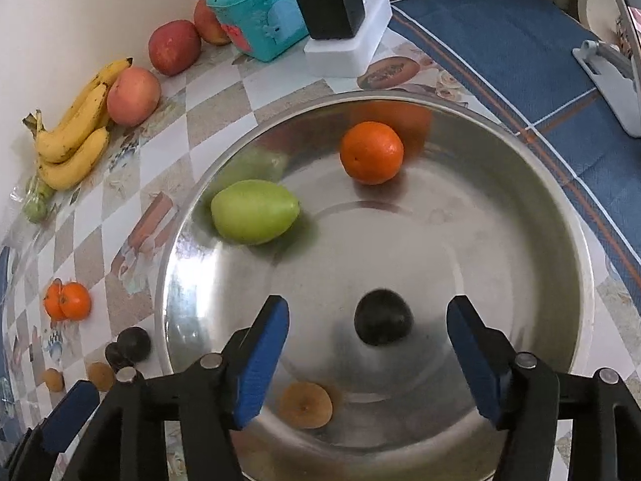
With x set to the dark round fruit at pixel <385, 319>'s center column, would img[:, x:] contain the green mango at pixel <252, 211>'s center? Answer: no
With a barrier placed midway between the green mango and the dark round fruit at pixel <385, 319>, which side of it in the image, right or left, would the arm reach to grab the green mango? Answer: left
